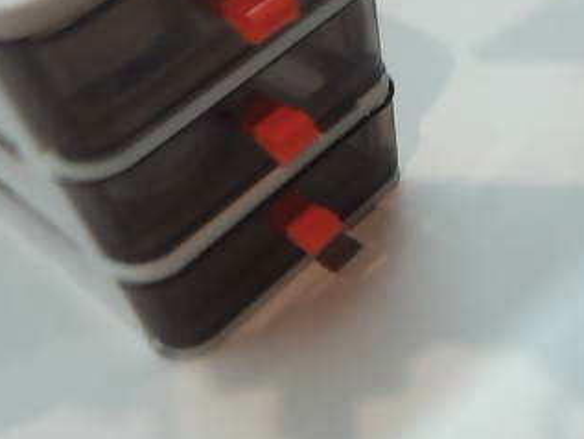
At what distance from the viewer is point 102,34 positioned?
0.707 feet

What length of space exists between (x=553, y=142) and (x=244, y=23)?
17.5 centimetres

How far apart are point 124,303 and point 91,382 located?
1.44 inches

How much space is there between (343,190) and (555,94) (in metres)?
0.117

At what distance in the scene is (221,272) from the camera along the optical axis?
299mm

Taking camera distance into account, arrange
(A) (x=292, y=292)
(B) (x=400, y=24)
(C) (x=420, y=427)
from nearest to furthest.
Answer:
(C) (x=420, y=427)
(A) (x=292, y=292)
(B) (x=400, y=24)

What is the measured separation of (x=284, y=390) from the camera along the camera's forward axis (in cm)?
30.0

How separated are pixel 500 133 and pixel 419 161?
0.039 metres

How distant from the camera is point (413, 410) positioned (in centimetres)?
28.5

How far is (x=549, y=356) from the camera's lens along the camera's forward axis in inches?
11.35

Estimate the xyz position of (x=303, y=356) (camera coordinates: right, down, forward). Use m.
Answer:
(0.004, 0.051, 0.307)

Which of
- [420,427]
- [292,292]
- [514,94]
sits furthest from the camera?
[514,94]

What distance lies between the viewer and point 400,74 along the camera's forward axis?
0.402 m

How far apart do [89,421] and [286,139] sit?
0.126m

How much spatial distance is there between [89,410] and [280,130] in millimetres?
126

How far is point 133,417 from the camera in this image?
0.304m

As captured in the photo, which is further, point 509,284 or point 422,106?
point 422,106

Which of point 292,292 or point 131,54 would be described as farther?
point 292,292

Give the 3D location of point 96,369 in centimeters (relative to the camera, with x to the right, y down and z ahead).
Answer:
(-7.3, 5.6, 32.0)

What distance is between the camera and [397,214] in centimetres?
34.3

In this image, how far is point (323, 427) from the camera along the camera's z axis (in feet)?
0.943

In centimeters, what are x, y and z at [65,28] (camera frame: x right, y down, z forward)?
(-5.4, -4.6, 20.6)

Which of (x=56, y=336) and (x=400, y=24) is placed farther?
(x=400, y=24)
